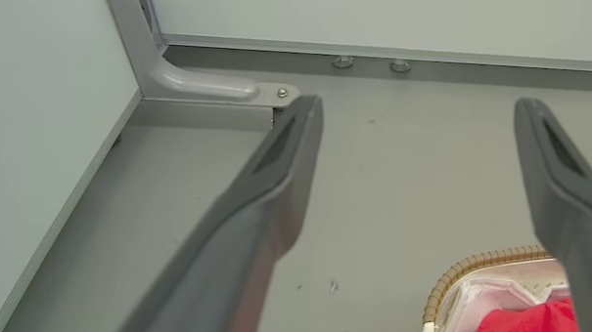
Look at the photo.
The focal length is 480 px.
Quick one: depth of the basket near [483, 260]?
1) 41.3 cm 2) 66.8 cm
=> 1) 41.3 cm
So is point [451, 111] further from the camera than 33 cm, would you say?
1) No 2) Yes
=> 2) Yes
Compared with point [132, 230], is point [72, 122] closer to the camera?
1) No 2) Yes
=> 2) Yes
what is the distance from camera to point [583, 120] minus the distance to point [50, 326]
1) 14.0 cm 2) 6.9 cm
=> 1) 14.0 cm
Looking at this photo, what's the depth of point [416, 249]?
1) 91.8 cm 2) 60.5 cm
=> 2) 60.5 cm
